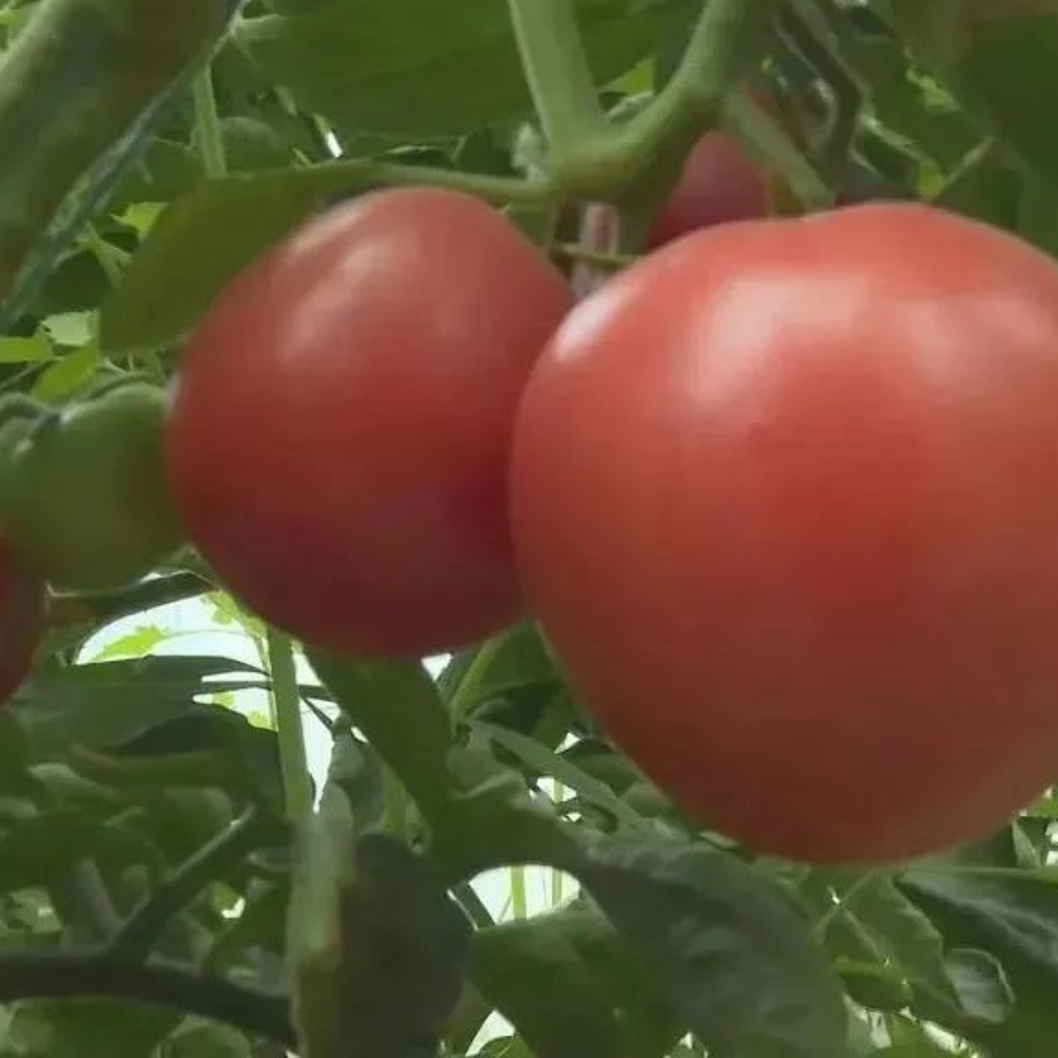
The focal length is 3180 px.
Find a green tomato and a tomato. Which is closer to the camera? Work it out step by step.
Green tomato: pixel (91, 492), depth ≈ 47.9 cm
Tomato: pixel (848, 523), depth ≈ 39.6 cm
Compare the depths: 39.6 < 47.9
Answer: tomato
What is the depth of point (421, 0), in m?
0.58
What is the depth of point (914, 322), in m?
0.40
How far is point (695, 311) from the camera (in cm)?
40.6
